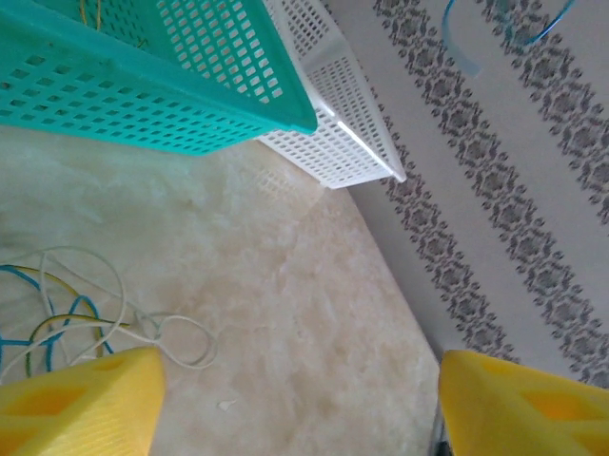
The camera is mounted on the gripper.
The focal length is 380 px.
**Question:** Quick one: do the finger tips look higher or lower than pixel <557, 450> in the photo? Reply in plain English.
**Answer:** The finger tips are higher in the photo.

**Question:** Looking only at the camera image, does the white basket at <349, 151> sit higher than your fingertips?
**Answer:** Yes.

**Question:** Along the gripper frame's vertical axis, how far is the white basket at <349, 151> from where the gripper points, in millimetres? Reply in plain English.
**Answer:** Move the gripper 36mm down.

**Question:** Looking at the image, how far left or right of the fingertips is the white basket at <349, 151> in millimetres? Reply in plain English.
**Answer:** 56mm right, approximately.

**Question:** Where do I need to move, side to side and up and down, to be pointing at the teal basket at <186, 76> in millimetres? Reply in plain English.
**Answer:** Adjust 56mm left and 60mm up.

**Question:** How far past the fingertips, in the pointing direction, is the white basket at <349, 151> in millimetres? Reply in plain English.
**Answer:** About 364mm along the axis.

